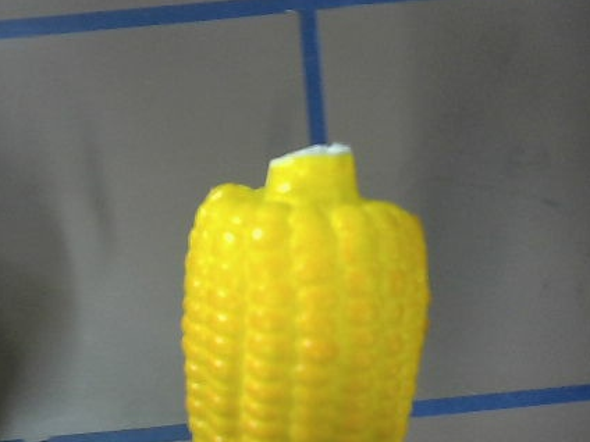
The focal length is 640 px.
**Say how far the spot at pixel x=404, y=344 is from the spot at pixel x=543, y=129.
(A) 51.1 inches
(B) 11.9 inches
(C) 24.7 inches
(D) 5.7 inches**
(B)

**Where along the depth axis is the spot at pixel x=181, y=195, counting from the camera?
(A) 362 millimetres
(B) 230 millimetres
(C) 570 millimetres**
(A)

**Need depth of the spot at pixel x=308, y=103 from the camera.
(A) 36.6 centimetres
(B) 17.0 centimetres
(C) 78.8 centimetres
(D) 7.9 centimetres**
(A)

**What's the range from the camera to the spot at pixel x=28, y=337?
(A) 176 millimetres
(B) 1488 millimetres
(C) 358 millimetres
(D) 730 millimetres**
(C)

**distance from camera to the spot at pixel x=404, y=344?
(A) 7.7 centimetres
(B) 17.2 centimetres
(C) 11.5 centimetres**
(C)

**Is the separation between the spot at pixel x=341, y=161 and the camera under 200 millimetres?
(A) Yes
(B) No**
(A)

